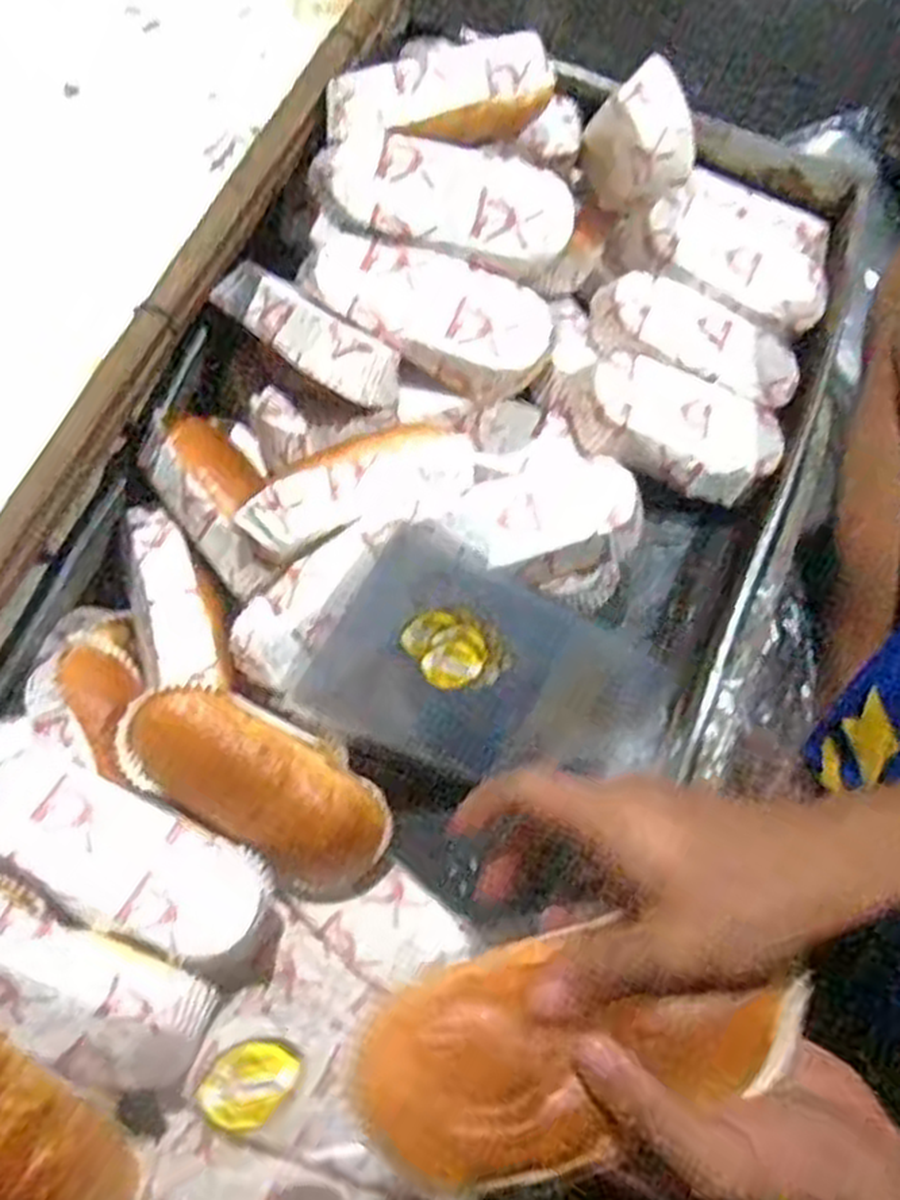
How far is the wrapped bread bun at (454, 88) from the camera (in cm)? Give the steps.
Endpoints: (326, 102), (554, 84)
True size ≈ 13.4 cm
Size in the image = √((554 - 326)² + (102 - 84)²) = 229 px
Focal length ≈ 930 px
Distance = focal length × true size / size in the image = 930 × 13.4 / 229 = 54.4 cm
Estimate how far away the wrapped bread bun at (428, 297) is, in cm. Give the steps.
Endpoints: (306, 259), (546, 356)
True size ≈ 15.3 cm
Size in the image = √((546 - 306)² + (356 - 259)²) = 259 px
Distance = focal length × true size / size in the image = 930 × 15.3 / 259 = 54.9 cm
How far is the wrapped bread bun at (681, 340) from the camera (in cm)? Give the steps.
Endpoints: (589, 301), (800, 377)
True size ≈ 14.6 cm
Size in the image = √((800 - 589)² + (377 - 301)²) = 224 px
Distance = focal length × true size / size in the image = 930 × 14.6 / 224 = 60.6 cm
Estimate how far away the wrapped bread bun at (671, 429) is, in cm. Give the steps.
Endpoints: (565, 378), (772, 474)
True size ≈ 14.5 cm
Size in the image = √((772 - 565)² + (474 - 378)²) = 228 px
Distance = focal length × true size / size in the image = 930 × 14.5 / 228 = 59.1 cm
